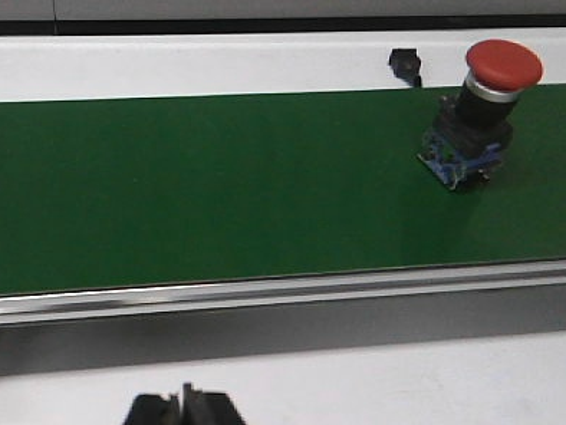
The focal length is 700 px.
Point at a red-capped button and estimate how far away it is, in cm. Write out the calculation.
Location: (506, 66)
Opposite edges: (469, 65), (542, 65)
Size in the image = 542 - 469 = 73 px
Real size: about 3.5 cm
Depth = focal length * real size / size in the image = 700 * 3.5 / 73 = 33.6 cm
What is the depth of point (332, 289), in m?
0.367
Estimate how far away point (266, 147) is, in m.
0.418
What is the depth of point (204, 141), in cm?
41.9
